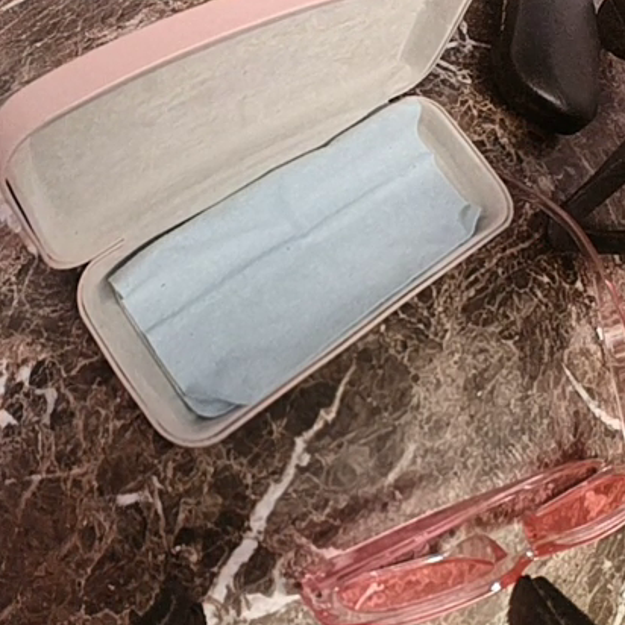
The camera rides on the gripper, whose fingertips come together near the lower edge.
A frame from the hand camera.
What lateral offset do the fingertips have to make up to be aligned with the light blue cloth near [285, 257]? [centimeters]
2.5 cm left, more or less.
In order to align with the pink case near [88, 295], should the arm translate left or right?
I'd say left.
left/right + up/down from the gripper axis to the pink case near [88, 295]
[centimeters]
To line the gripper up with the pink case near [88, 295] in its own frame, it should move 8.2 cm left and 3.9 cm up.
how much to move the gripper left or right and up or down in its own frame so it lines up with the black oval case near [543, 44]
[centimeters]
The sideways and vertical offset from the gripper's axis to the black oval case near [543, 44] is 9.3 cm right and 12.9 cm up.
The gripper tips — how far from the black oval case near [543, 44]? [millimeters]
Around 252 mm to the black oval case near [543, 44].
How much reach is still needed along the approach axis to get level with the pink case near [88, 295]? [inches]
2.9 in in the pointing direction.
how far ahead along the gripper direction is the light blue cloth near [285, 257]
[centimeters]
Close to 11.2 cm.
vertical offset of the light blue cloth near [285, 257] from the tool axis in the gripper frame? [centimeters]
In the gripper's frame, the vertical correction needed to align with the light blue cloth near [285, 257] is 3.9 cm up.
